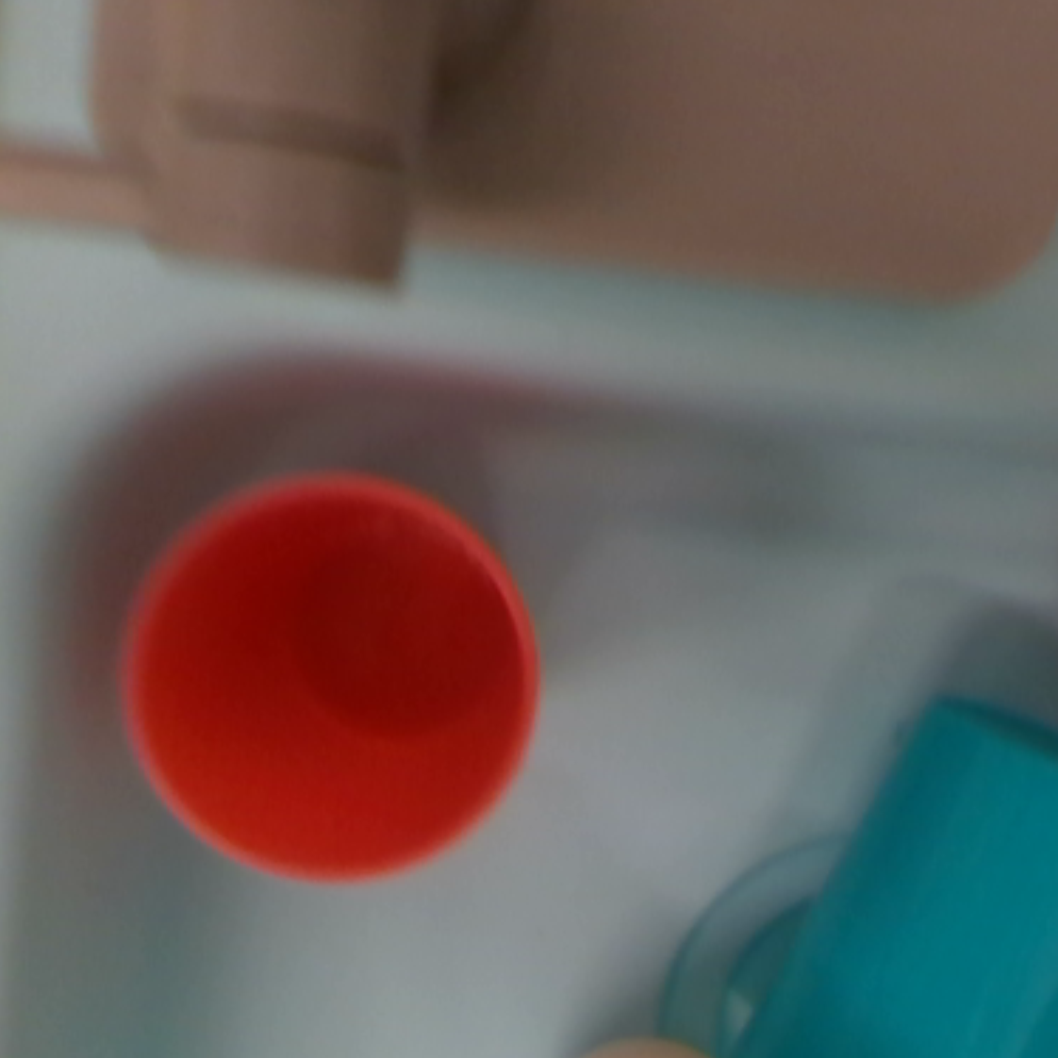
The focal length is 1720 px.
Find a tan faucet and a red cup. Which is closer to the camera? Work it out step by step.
Tan faucet: at (267, 69), depth: about 10.8 cm
Red cup: at (329, 649), depth: about 22.2 cm
Depths: 10.8 < 22.2
Answer: tan faucet
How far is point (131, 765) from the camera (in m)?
0.192
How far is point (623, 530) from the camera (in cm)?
22.2
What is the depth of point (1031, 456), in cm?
21.4
